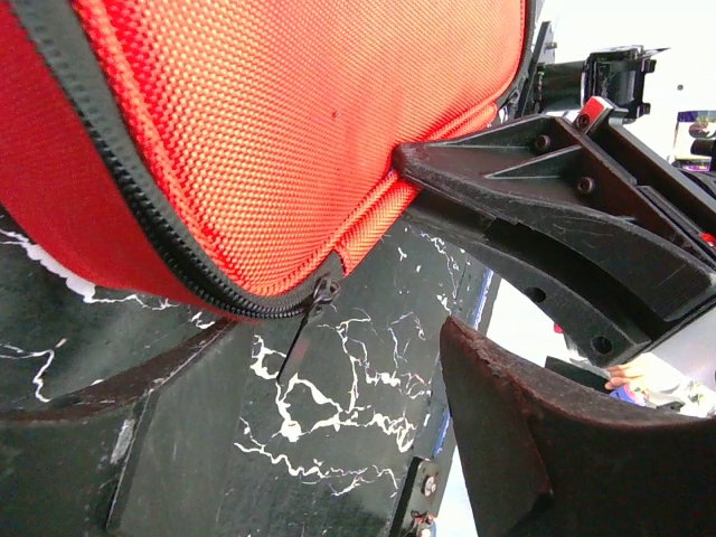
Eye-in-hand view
(1) In this picture, the red case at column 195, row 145 is left of the gripper or right?
Solution: left
(2) What is the lateral distance, with direction, from the gripper tips to the red fabric at column 266, row 111? Use inches. Leave out the unit. Count right as positive.
Solution: -0.7
(3) How deep is the red fabric at column 266, row 111 relative to the fingertips, in the gripper's pointing direction? Use inches. Leave out the unit.
Solution: 0.4
